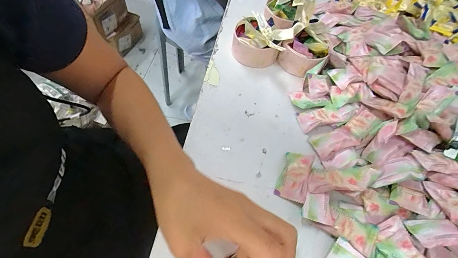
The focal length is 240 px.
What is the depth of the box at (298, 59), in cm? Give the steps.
Endpoints: (282, 44), (327, 57)
True size ≈ 7.9 cm
Size in the image = sqrt((327 - 282)^2 + (57 - 44)^2) = 47 px
Distance from the camera = focal length * true size / size in the image = 240 * 7.9 / 47 = 40.3 cm
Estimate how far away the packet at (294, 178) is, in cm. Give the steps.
Endpoints: (300, 154), (288, 200)
True size ≈ 6.1 cm
Size in the image = sqrt((300 - 288)^2 + (200 - 154)^2) = 48 px
Distance from the camera = focal length * true size / size in the image = 240 * 6.1 / 48 = 30.5 cm
